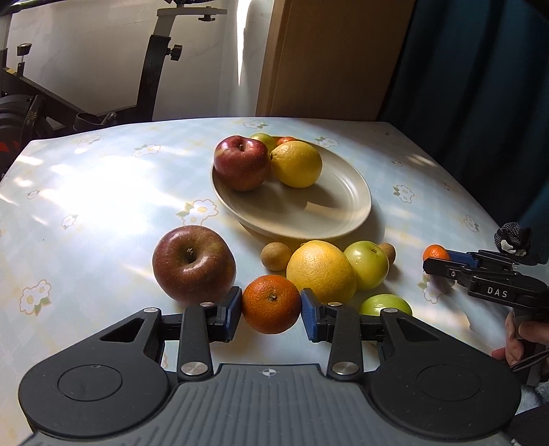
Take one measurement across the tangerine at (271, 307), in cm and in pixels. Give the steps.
Real size ~ 3.4 cm
Edges: (271, 274), (271, 333)
Apparent size = 333 - 274 = 59 px
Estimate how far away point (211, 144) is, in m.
0.38
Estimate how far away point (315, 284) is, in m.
0.19
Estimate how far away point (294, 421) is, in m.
0.04
